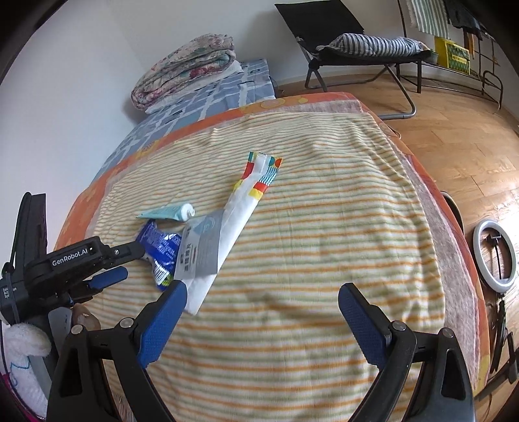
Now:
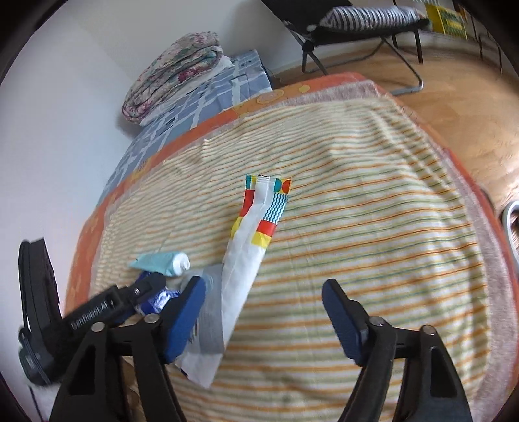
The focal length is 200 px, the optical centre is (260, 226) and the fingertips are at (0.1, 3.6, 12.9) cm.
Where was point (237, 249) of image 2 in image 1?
[237, 198]
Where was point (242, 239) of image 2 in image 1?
[242, 193]
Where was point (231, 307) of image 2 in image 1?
[227, 238]
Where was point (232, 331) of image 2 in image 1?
[224, 261]
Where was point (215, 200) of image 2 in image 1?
[220, 171]
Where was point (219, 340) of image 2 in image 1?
[214, 263]
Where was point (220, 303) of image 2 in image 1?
[219, 236]
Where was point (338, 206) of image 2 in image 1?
[314, 180]
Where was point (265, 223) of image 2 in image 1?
[260, 184]
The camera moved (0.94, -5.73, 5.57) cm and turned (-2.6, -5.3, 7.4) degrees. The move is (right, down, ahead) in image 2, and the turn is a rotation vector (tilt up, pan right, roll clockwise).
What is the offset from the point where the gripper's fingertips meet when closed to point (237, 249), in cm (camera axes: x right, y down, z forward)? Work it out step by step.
Match in image 1: (237, 198)
Lens distortion: small
With the camera's turn undone = (237, 198) rotated by (2.6, 5.3, -7.4) degrees = (251, 191)
Disparity in y = 191 - 249 = -58 px
Pixels from centre = 191 - 226 = -35 px
Depth = (focal length * move down - pixels from centre * move ahead) / disparity = (200 * (-5.73) - (-35) * 5.57) / (-58) = (-1146 - (-194.95)) / (-58) = -951.05 / (-58) = 16.4 cm
Right of the camera = (x - centre x) * depth / focal length = (237 - 260) * 16.4 / 200 = -1.9 cm
Down from the camera = (y - centre y) * depth / focal length = (249 - 226) * 16.4 / 200 = 1.9 cm
Offset = (right, down, depth) - fingertips = (-1.9, 1.9, 16.4) - (0.1, 3.6, 12.9) = (-2.0, -1.7, 3.5) cm
Between the fingers? no
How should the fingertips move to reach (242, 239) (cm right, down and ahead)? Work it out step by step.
Match in image 1: (242, 193)
Lens distortion: small
With the camera's turn undone = (242, 193) rotated by (2.6, 5.3, -7.4) degrees = (256, 185)
Disparity in y = 185 - 239 = -54 px
Pixels from centre = 185 - 226 = -41 px
Depth = (focal length * move down - pixels from centre * move ahead) / disparity = (200 * (-5.73) - (-41) * 5.57) / (-54) = (-1146 - (-228.37)) / (-54) = -917.63 / (-54) = 17.0 cm
Right of the camera = (x - centre x) * depth / focal length = (242 - 260) * 17.0 / 200 = -1.5 cm
Down from the camera = (y - centre y) * depth / focal length = (239 - 226) * 17.0 / 200 = 1.1 cm
Offset = (right, down, depth) - fingertips = (-1.5, 1.1, 17.0) - (0.1, 3.6, 12.9) = (-1.6, -2.5, 4.1) cm
Between the fingers? no
